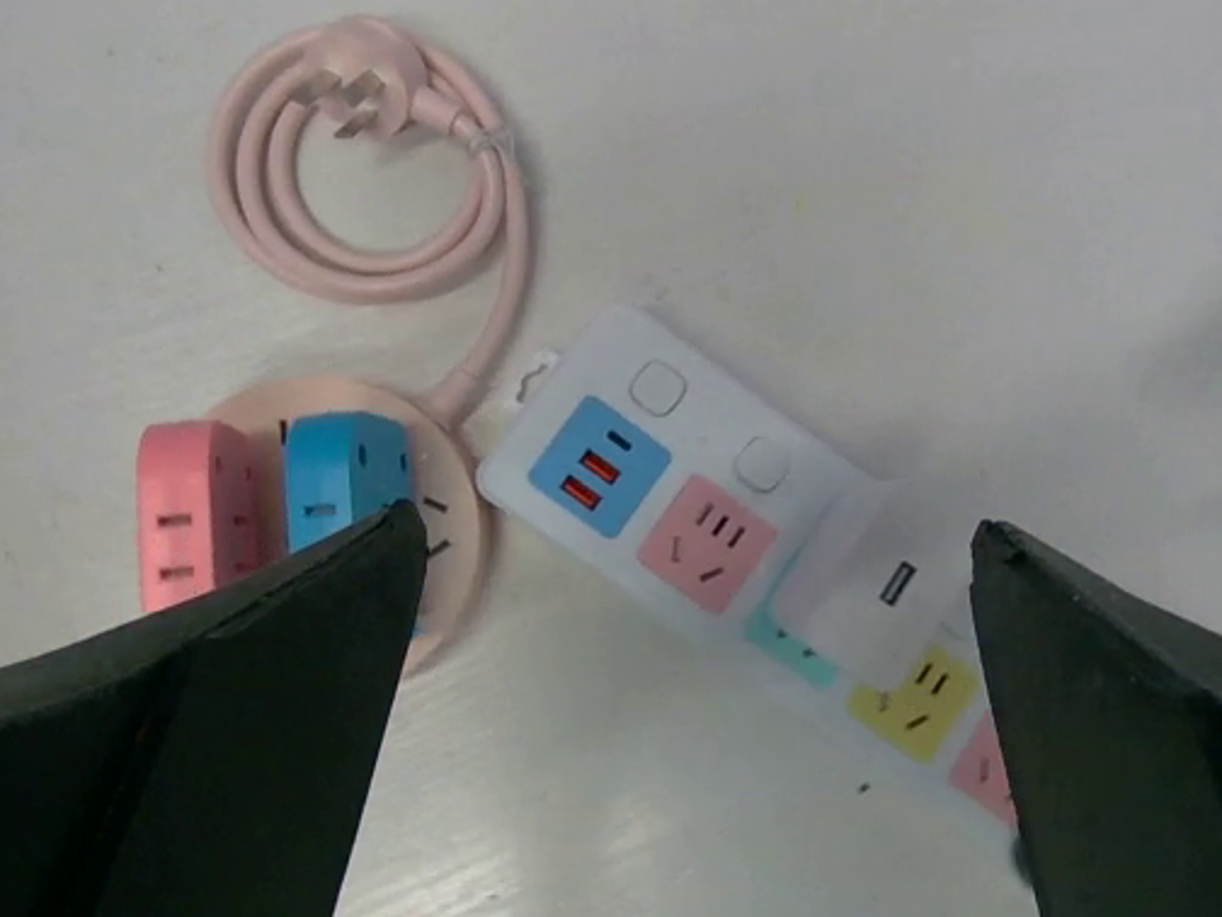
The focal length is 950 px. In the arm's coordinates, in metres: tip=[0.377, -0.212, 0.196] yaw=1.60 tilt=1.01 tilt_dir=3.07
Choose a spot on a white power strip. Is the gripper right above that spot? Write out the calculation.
White power strip: pixel (643, 459)
Where the gripper would land: (639, 537)
Error right in the picture ≈ 0.001 m
Error up in the picture ≈ 0.024 m
Picture right, in the arm's axes = (cos(yaw), sin(yaw)) = (cos(1.60), sin(1.60)) = (-0.029, 1.000)
Picture up, in the arm's axes = (-sin(yaw), cos(yaw)) = (-1.000, -0.029)
Move = error right × picture right + error up × picture up = 0.001 × (-0.029, 1.000) + 0.024 × (-1.000, -0.029) = (-0.024, 0.000) m
Target = tip + move = (0.377, -0.212) + (-0.024, 0.000) = (0.353, -0.212) m
Length of the move = √((-0.024)² + 0.000²) = 0.024 m
Lined up (within 0.02 m)? 0.024 ≥ 0.02, so no
